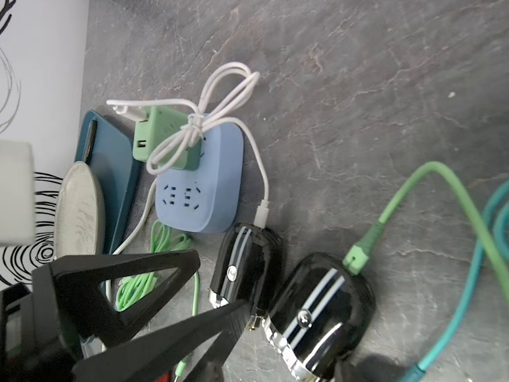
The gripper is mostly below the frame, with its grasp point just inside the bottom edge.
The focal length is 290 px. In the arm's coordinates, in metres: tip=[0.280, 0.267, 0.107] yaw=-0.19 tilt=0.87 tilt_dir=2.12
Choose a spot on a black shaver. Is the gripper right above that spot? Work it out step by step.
Black shaver: pixel (322, 311)
Where the gripper would land: (383, 325)
Gap right in the picture ≈ -0.022 m
Gap up in the picture ≈ 0.009 m
Picture right, in the arm's axes = (cos(yaw), sin(yaw)) = (cos(-0.19), sin(-0.19)) = (0.982, -0.189)
Picture up, in the arm's axes = (-sin(yaw), cos(yaw)) = (0.189, 0.982)
Move = gap right × picture right + gap up × picture up = -0.022 × (0.982, -0.189) + 0.009 × (0.189, 0.982) = (-0.020, 0.013) m
Goal = tip + move = (0.280, 0.267) + (-0.020, 0.013) = (0.260, 0.280) m
Distance to move = √((-0.020)² + 0.013²) = 0.024 m
Lined up (within 0.02 m)? 0.024 ≥ 0.02, so no
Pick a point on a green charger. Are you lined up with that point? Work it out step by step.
Green charger: pixel (166, 119)
Where the gripper would land: (383, 325)
Gap right in the picture ≈ -0.132 m
Gap up in the picture ≈ 0.132 m
Picture right, in the arm's axes = (cos(yaw), sin(yaw)) = (cos(-0.19), sin(-0.19)) = (0.982, -0.189)
Picture up, in the arm's axes = (-sin(yaw), cos(yaw)) = (0.189, 0.982)
Move = gap right × picture right + gap up × picture up = -0.132 × (0.982, -0.189) + 0.132 × (0.189, 0.982) = (-0.105, 0.155) m
Goal = tip + move = (0.280, 0.267) + (-0.105, 0.155) = (0.175, 0.422) m
Distance to move = √((-0.105)² + 0.155²) = 0.187 m
Lined up (within 0.02 m)? 0.187 ≥ 0.02, so no
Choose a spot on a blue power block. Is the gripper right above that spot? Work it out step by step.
Blue power block: pixel (198, 196)
Where the gripper would land: (383, 325)
Gap right in the picture ≈ -0.143 m
Gap up in the picture ≈ 0.085 m
Picture right, in the arm's axes = (cos(yaw), sin(yaw)) = (cos(-0.19), sin(-0.19)) = (0.982, -0.189)
Picture up, in the arm's axes = (-sin(yaw), cos(yaw)) = (0.189, 0.982)
Move = gap right × picture right + gap up × picture up = -0.143 × (0.982, -0.189) + 0.085 × (0.189, 0.982) = (-0.124, 0.110) m
Goal = tip + move = (0.280, 0.267) + (-0.124, 0.110) = (0.156, 0.377) m
Distance to move = √((-0.124)² + 0.110²) = 0.166 m
Lined up (within 0.02 m)? 0.166 ≥ 0.02, so no
